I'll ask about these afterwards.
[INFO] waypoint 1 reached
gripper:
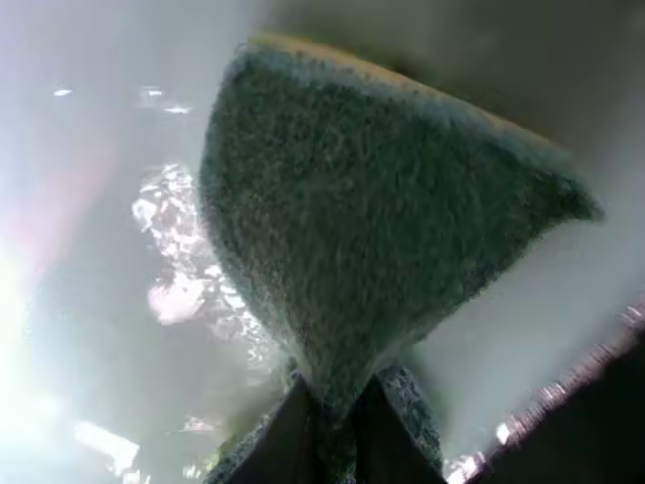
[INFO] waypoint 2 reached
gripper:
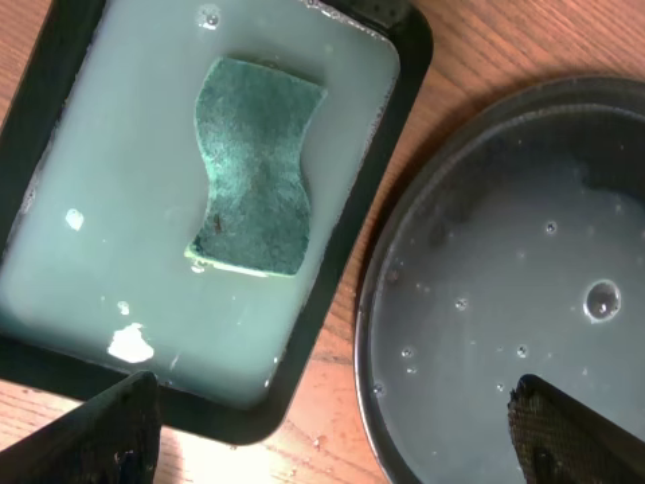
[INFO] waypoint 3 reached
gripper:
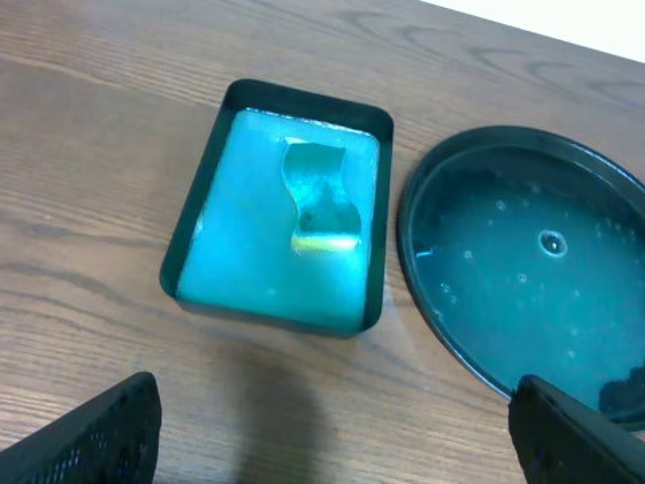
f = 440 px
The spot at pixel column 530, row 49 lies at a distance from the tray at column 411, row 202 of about 399 millimeters.
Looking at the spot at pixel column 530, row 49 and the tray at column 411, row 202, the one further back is the spot at pixel column 530, row 49.
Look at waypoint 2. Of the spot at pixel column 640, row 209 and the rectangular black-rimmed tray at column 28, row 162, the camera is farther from the spot at pixel column 640, row 209.
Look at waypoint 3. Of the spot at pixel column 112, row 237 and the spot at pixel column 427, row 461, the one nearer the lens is the spot at pixel column 427, row 461.
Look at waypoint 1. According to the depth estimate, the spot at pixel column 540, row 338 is 108 millimeters from the camera.
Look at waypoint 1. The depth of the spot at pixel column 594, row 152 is 86 millimeters.
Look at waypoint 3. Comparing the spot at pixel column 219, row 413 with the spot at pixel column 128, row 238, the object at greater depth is the spot at pixel column 128, row 238.
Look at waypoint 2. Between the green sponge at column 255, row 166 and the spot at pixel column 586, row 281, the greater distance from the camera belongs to the spot at pixel column 586, row 281.
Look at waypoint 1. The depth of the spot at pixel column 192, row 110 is 87 millimeters.
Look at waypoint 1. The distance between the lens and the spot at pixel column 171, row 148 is 91 millimeters.
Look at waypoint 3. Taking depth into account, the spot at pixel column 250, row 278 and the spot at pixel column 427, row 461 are 218 millimeters apart.
